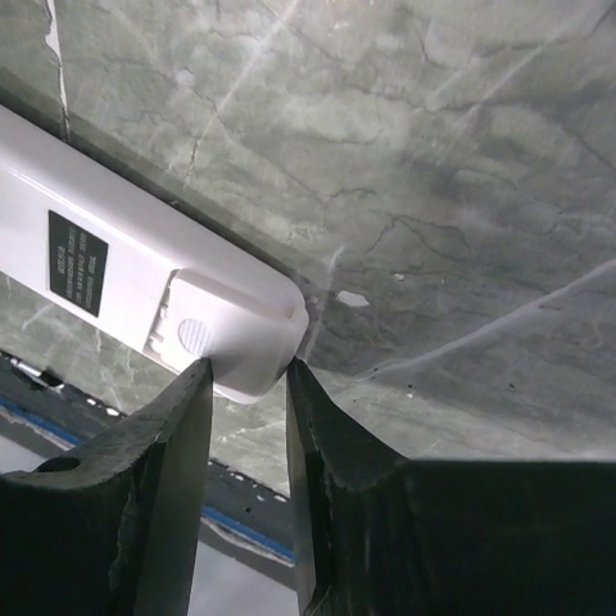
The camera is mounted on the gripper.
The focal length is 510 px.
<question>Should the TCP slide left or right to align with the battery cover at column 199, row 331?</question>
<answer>Hmm, left.</answer>
